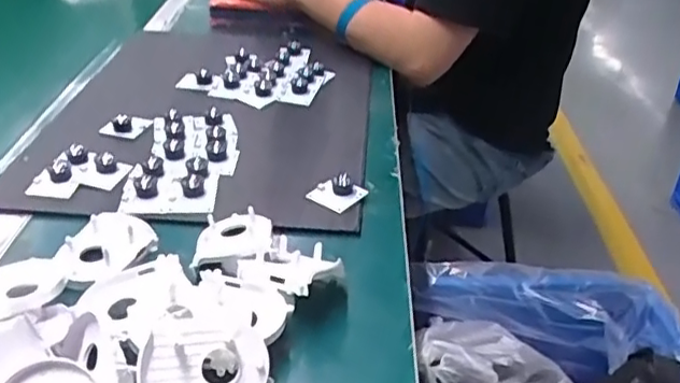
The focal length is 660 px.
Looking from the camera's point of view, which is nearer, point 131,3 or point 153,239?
point 153,239

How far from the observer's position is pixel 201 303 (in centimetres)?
46.9

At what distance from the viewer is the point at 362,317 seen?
50.2cm

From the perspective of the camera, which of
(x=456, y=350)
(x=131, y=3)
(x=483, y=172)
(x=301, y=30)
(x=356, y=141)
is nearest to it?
(x=456, y=350)

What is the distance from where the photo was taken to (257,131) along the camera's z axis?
762 millimetres

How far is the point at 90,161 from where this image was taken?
2.149 ft

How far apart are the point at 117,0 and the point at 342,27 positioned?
880mm

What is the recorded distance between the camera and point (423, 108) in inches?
39.89

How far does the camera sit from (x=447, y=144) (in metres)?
1.01

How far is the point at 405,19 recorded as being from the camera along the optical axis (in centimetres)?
85.2

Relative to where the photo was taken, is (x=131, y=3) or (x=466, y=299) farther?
(x=131, y=3)

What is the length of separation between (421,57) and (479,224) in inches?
25.20

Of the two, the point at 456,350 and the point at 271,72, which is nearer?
the point at 456,350

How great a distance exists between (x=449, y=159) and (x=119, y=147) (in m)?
0.50

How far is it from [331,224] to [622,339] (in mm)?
372

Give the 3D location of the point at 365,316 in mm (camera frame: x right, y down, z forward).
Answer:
(19, 96, 503)

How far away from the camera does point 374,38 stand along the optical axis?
3.222ft

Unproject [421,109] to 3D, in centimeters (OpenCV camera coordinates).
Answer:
(12.5, -12.7, 101.6)

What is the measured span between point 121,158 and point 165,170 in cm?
6.3

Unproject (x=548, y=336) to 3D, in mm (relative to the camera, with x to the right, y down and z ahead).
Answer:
(248, 172, 785)

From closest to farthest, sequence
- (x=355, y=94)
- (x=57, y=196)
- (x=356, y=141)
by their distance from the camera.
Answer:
(x=57, y=196)
(x=356, y=141)
(x=355, y=94)

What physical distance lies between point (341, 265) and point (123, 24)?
1.33m

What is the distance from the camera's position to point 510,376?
0.57 metres
